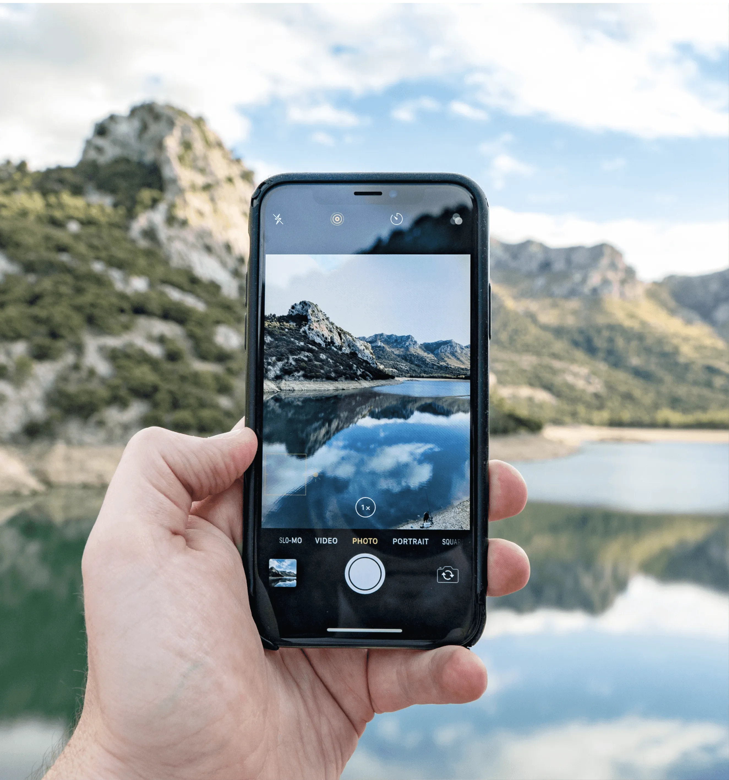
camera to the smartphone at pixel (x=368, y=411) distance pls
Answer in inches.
10.2 inches
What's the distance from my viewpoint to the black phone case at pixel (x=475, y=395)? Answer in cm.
26.1 centimeters
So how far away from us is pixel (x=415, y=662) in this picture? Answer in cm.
25.3 centimeters
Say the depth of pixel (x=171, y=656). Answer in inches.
8.8 inches
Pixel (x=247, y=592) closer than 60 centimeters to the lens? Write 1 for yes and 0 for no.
1
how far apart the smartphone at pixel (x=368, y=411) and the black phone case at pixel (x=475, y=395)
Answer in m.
0.034 meters
